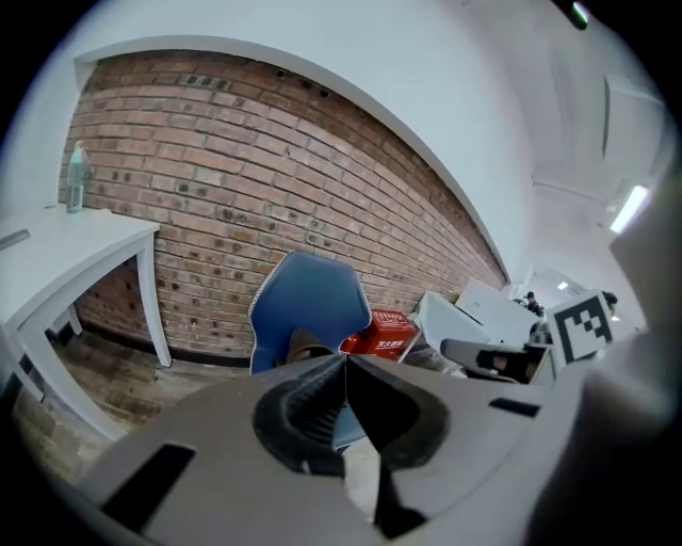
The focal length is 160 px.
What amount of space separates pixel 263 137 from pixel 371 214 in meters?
0.558

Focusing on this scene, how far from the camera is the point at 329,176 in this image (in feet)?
1.953

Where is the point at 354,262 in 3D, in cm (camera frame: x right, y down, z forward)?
(6.3, -5.3, 81.8)

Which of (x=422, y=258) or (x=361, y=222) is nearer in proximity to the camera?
(x=361, y=222)

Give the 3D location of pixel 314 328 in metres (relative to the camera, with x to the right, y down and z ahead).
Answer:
(-0.103, 0.213, 0.589)

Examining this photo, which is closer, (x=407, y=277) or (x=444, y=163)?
(x=444, y=163)

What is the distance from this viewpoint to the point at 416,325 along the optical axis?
45.07 inches

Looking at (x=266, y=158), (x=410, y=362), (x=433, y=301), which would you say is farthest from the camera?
(x=410, y=362)

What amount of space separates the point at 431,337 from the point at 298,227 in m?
1.149

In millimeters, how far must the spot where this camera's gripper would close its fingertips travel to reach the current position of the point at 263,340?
551

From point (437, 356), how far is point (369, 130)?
2181 mm

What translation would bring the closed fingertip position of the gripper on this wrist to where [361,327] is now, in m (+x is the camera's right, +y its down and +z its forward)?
(0.075, 0.178, 0.543)

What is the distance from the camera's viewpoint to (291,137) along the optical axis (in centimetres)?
47.6

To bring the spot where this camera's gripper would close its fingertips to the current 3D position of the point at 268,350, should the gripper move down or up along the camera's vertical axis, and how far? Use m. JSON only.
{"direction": "down", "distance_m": 0.242}

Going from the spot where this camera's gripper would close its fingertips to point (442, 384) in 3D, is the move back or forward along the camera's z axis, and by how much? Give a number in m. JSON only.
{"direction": "back", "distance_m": 0.052}

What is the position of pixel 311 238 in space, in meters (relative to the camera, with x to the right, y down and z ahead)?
(-0.131, -0.151, 0.678)

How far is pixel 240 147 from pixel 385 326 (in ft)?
3.493

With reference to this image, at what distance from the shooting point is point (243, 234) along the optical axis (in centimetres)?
55.9

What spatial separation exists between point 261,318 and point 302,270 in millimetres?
207

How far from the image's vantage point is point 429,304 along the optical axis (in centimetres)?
114.0

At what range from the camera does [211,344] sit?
684 mm

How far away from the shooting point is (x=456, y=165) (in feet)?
2.097

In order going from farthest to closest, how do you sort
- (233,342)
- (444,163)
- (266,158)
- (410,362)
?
(410,362) > (233,342) > (444,163) > (266,158)

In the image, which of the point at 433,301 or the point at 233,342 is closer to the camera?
the point at 233,342

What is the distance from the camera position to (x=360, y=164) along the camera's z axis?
0.616 m

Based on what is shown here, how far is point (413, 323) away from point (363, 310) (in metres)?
0.720

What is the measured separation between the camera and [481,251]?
138.2 cm
